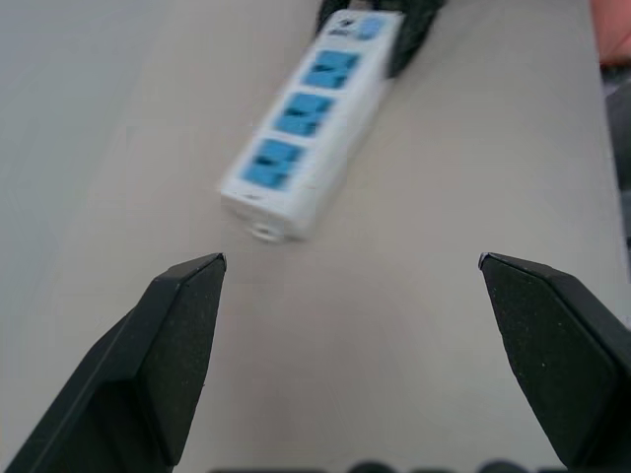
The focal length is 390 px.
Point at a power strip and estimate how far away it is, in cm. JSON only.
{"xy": [290, 169], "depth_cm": 22.8}
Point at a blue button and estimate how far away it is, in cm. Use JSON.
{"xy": [371, 25], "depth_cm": 25.7}
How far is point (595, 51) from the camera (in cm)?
26.4
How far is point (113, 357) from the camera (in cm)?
6.0
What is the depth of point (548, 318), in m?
0.074
